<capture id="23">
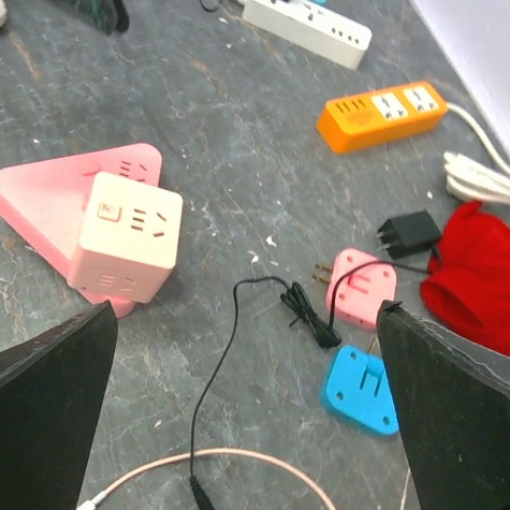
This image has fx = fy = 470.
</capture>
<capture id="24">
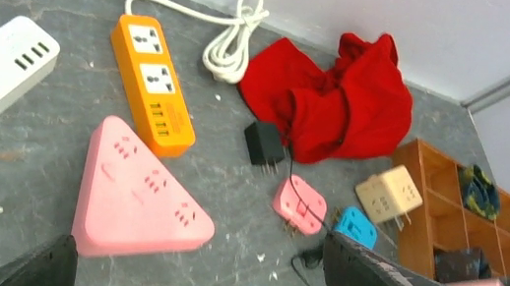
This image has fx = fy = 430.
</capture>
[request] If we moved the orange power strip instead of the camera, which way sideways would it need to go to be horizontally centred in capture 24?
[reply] Right.
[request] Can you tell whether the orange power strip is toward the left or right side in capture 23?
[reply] Right.
